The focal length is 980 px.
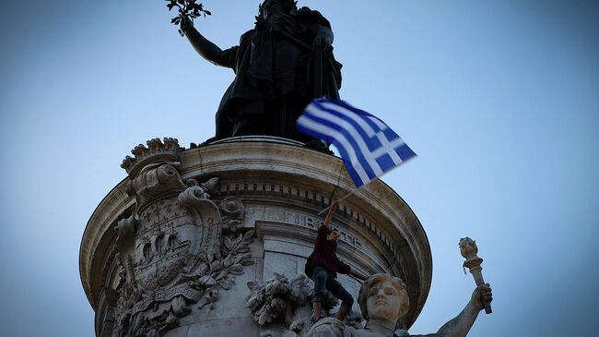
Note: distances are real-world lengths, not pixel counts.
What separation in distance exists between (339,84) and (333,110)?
4.90 metres

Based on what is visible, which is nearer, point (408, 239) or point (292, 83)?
point (408, 239)

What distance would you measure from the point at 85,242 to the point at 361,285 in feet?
17.1

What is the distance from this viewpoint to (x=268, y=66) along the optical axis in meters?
18.5

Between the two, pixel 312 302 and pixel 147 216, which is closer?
pixel 312 302

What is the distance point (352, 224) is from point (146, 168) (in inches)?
129

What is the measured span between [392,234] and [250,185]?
2.43 metres

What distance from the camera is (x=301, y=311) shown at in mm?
12656

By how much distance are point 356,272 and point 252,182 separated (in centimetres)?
228

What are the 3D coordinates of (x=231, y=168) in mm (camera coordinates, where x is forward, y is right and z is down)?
(14875, -1028, 0)

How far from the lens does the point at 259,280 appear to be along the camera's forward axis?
1336 cm

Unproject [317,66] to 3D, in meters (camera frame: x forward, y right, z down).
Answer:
(18.62, 0.34, -1.94)

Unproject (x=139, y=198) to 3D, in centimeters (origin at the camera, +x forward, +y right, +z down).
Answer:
(1496, -244, 45)

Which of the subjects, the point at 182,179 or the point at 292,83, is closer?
the point at 182,179

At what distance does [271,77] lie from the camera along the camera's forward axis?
60.3 feet

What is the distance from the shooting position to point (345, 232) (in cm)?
1484

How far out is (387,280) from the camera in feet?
40.8

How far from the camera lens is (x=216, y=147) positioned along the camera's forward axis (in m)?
15.1

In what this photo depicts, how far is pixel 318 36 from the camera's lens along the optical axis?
19219 mm

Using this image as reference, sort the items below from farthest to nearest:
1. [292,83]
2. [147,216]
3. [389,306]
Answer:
1. [292,83]
2. [147,216]
3. [389,306]

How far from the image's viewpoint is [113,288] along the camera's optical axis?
15242 mm

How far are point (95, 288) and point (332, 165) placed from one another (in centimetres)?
451

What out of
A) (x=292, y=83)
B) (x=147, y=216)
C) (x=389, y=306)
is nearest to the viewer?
(x=389, y=306)
